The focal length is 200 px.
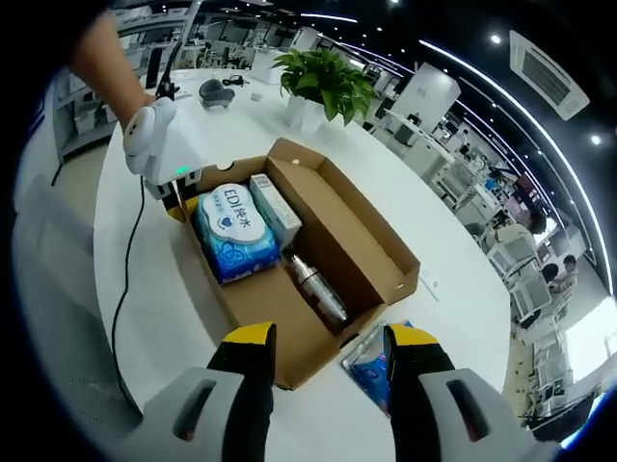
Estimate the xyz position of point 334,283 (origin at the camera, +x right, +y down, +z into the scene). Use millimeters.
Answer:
(14, 67, 276)

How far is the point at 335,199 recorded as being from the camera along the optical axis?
373mm

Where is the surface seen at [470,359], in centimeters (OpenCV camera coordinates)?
(36.4, 30.9, 33.5)

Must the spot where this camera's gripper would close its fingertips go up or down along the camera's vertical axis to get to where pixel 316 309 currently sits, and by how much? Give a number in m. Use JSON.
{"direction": "down", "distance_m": 0.050}

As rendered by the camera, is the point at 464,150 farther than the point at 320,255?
Yes

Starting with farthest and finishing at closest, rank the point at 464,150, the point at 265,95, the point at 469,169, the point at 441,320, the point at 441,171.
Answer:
the point at 464,150 > the point at 441,171 > the point at 469,169 > the point at 265,95 > the point at 441,320

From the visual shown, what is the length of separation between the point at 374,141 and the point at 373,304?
0.95m

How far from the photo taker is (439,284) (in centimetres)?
44.9

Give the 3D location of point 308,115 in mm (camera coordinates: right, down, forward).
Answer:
(-54, -400, 596)

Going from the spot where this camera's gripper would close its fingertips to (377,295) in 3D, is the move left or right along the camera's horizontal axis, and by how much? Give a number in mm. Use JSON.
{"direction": "right", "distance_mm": 53}

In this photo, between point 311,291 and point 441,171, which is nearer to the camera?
point 311,291

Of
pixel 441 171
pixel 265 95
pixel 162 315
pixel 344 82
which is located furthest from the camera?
pixel 441 171

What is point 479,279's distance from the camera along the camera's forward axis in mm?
588

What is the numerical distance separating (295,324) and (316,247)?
0.11 meters

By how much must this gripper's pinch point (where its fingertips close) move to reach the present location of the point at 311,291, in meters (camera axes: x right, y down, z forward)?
(-0.028, 0.022, 0.146)

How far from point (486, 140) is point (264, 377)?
660.4 cm

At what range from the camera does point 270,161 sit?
0.30 m

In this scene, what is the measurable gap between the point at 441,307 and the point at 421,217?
33.1cm

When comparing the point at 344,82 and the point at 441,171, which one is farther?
the point at 441,171

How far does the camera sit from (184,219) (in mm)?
242

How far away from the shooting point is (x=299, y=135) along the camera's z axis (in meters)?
0.62

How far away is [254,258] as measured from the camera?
0.24m

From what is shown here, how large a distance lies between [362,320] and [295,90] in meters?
0.64

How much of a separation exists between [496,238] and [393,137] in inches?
120.70

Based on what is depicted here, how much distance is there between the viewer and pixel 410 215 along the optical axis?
0.60 metres

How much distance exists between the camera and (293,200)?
0.942 feet

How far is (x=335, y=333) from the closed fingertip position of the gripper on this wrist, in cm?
15.8
